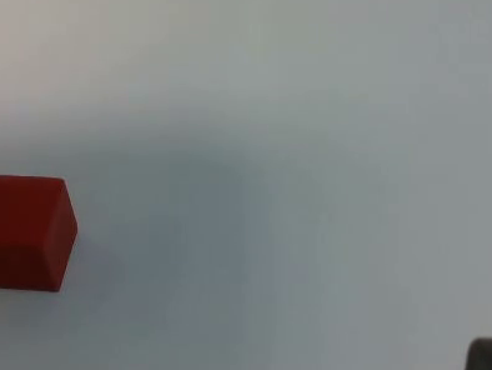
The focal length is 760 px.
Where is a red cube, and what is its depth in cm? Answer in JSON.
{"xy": [16, 239], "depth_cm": 42.5}
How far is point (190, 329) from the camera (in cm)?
43.8
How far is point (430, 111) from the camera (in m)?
0.550
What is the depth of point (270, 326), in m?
0.438
